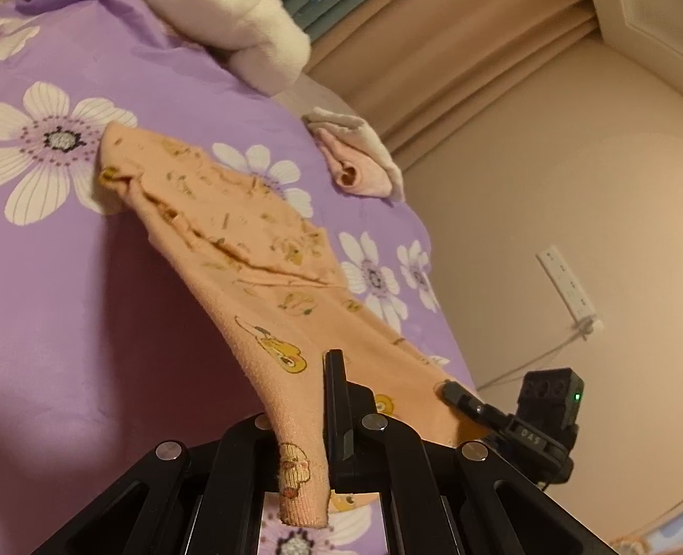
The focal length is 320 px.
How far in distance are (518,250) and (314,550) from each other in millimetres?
1355

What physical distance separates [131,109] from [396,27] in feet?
4.239

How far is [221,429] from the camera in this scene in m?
0.224

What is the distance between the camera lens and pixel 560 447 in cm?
21.7

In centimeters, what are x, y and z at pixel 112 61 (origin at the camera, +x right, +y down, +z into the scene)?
(-35.8, -34.5, 32.7)

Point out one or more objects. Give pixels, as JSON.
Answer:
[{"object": "purple flowered bedspread", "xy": [13, 310]}, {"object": "small peach garment", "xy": [243, 242]}]

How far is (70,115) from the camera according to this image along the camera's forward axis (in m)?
0.245

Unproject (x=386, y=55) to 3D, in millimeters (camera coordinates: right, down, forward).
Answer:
(224, -1026, 1231)

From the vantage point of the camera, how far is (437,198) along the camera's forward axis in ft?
5.276

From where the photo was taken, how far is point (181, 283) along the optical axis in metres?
0.277

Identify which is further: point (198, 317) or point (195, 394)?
point (198, 317)

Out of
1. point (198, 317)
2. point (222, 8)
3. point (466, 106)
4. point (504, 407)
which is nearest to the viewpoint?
point (198, 317)

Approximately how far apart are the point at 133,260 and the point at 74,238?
0.200 ft

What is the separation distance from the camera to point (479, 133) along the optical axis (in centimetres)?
154.9

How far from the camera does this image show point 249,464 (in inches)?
2.55

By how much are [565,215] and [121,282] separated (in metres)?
1.503

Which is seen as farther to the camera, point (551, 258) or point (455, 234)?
point (455, 234)

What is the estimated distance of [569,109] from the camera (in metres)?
1.214
